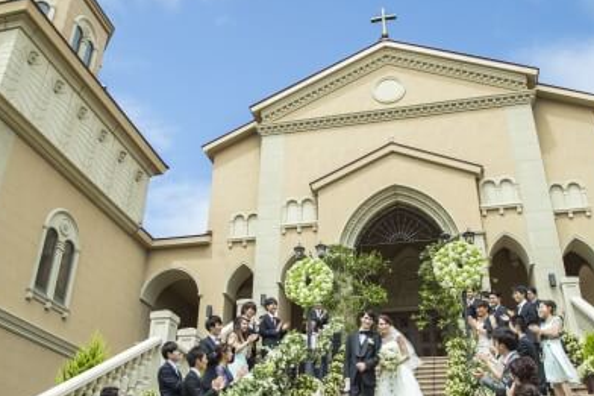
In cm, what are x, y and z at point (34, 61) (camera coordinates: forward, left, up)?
(1530, 730, 379)

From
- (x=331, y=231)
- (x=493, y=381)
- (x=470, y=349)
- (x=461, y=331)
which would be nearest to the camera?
(x=493, y=381)

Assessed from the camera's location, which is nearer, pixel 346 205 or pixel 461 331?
pixel 461 331

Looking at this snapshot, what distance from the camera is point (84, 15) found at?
68.3 feet

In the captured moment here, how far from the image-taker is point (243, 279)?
19.6 m

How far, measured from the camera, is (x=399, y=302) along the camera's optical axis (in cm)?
1879

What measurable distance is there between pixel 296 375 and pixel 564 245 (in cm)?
1034

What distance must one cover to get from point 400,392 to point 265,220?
11.6 meters

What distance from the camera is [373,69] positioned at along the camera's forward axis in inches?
822

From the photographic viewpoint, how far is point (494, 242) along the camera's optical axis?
54.4ft

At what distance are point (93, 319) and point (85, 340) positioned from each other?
31.0 inches

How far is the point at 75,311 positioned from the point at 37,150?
467cm

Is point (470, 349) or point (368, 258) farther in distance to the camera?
point (368, 258)

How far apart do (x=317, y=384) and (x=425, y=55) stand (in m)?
14.0

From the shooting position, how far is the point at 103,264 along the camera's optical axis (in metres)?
17.7

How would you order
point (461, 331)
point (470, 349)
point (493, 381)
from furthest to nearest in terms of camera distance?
1. point (461, 331)
2. point (470, 349)
3. point (493, 381)

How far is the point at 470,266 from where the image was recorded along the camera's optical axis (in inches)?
461

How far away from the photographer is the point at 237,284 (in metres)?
19.4

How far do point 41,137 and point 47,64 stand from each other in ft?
8.10

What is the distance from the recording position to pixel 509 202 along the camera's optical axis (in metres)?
17.0

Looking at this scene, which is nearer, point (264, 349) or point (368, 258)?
point (264, 349)

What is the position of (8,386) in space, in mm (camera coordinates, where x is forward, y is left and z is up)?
(12555, 6568, -4275)

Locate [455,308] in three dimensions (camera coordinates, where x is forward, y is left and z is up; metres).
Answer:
(12.26, -3.49, -2.44)
